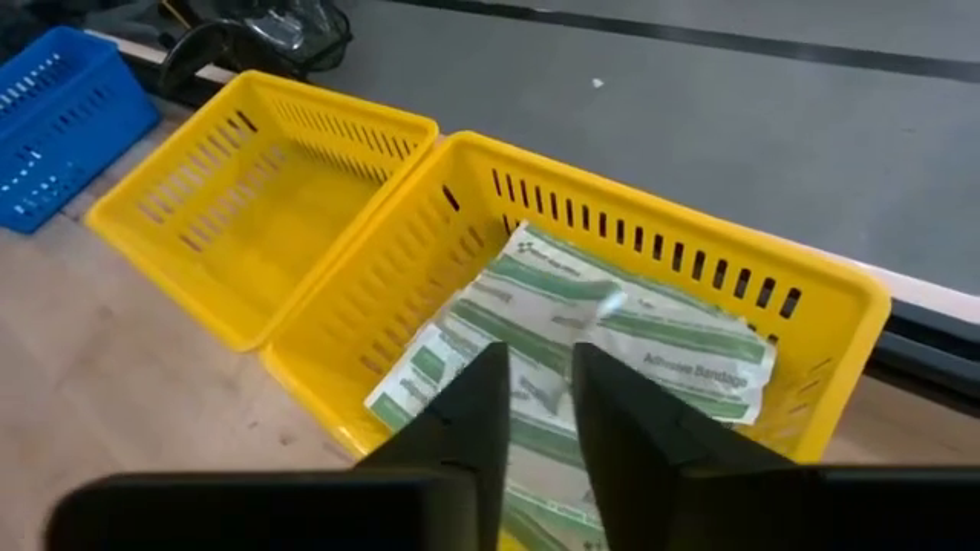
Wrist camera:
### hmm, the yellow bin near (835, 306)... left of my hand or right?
right

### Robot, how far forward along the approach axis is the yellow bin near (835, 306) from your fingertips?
2.5 cm

